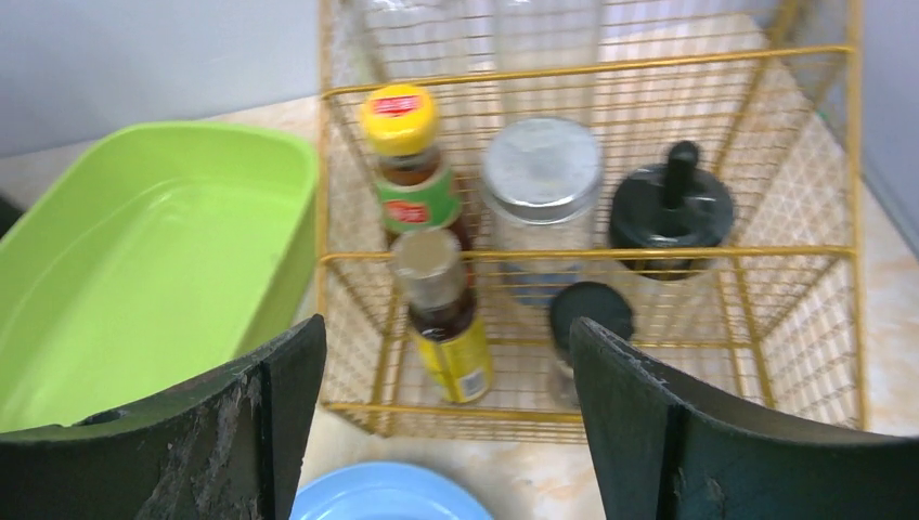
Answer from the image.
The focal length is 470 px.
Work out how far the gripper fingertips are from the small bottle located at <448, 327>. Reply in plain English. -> The gap from the gripper tips to the small bottle located at <448, 327> is around 0.081 m.
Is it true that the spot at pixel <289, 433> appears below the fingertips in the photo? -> Yes.
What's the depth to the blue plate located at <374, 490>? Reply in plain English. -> The blue plate located at <374, 490> has a depth from the camera of 0.322 m.
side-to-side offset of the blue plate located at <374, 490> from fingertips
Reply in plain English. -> The lateral move that lines the hand up with the blue plate located at <374, 490> is 0.055 m to the left.
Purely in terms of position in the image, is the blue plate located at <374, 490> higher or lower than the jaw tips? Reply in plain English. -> The blue plate located at <374, 490> is lower in the image.
